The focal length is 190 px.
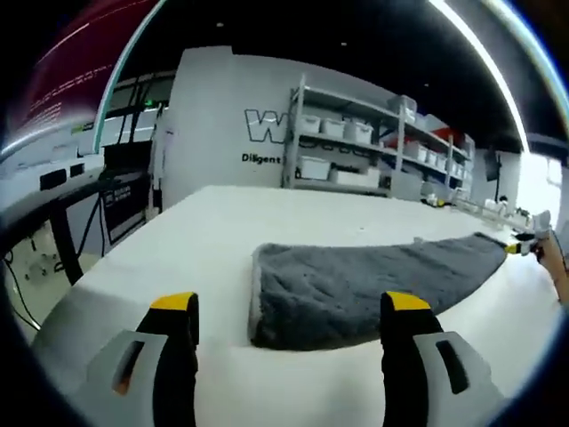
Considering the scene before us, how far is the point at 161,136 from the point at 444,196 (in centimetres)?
447.8

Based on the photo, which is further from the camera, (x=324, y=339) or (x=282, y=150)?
(x=282, y=150)

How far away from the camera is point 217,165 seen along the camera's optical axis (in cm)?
234.8

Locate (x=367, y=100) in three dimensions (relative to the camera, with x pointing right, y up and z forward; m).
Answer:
(1.342, 1.902, 2.579)

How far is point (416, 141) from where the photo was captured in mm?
2955

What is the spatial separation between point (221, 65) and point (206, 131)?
1.03m

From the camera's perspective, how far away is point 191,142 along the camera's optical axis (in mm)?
2113

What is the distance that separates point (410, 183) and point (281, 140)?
1872 millimetres

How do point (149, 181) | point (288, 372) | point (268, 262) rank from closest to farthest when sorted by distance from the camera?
point (288, 372), point (268, 262), point (149, 181)

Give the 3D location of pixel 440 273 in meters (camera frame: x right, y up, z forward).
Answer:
(0.232, -0.093, 0.206)

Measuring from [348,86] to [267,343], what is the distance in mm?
3320

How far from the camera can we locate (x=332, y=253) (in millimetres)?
260

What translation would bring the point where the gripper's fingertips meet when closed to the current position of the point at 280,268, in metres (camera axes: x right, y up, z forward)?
(-0.006, -0.012, 0.083)

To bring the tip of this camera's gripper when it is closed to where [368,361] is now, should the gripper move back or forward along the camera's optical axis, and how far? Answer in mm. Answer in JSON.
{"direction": "back", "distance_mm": 23}

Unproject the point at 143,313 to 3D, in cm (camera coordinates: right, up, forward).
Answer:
(-13.1, -9.1, 11.4)

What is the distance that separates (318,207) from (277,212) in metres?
0.17

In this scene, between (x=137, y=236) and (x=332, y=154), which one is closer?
(x=137, y=236)

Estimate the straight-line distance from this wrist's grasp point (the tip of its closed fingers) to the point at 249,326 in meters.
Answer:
0.06

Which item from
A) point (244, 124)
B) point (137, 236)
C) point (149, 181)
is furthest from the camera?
point (244, 124)

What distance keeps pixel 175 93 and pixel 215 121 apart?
751mm

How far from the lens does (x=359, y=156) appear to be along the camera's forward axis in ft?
9.13

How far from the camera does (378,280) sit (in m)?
0.20

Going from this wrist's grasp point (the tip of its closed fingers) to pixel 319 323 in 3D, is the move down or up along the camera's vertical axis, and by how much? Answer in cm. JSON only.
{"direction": "down", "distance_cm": 3.5}

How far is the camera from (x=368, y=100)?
2.58 m

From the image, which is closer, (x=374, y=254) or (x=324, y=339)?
(x=324, y=339)

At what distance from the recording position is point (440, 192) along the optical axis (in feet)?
8.24

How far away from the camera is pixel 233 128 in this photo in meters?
2.29
